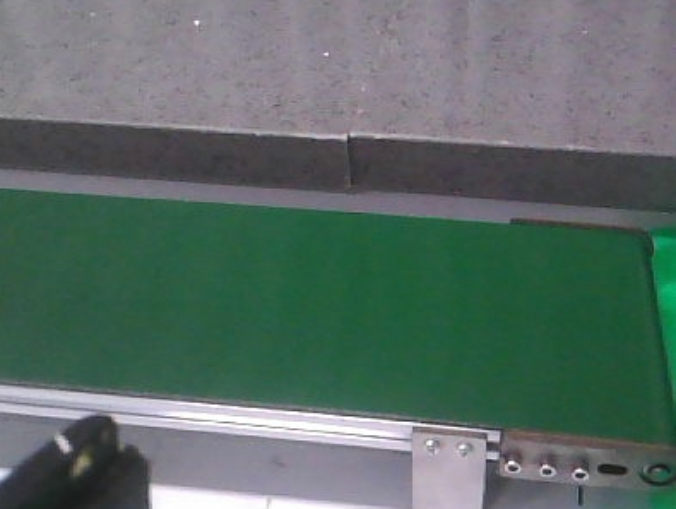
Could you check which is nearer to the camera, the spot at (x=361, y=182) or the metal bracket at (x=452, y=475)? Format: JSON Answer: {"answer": "metal bracket at (x=452, y=475)"}
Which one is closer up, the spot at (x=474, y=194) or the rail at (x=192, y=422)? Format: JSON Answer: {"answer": "rail at (x=192, y=422)"}
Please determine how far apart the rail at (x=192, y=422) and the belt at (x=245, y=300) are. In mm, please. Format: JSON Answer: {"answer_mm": 72}
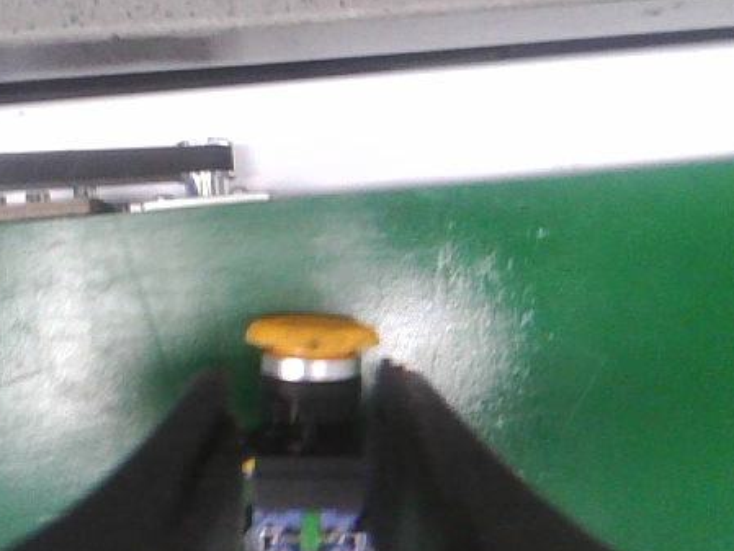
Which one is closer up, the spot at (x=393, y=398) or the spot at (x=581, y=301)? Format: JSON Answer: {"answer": "spot at (x=393, y=398)"}
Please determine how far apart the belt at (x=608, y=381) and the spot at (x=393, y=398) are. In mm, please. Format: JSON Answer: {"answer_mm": 154}
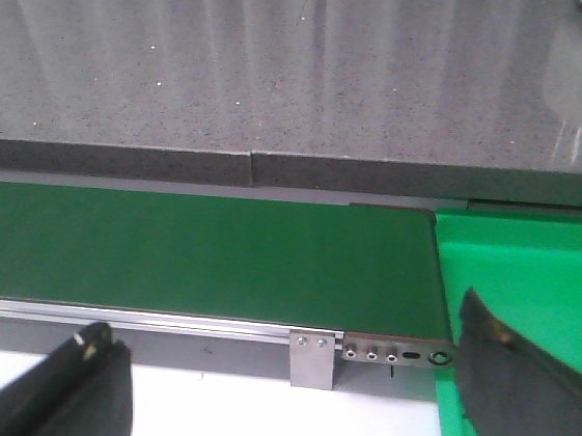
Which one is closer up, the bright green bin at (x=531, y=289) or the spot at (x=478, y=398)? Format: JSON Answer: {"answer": "spot at (x=478, y=398)"}
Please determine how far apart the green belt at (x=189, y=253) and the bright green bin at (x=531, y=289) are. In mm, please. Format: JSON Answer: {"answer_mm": 325}
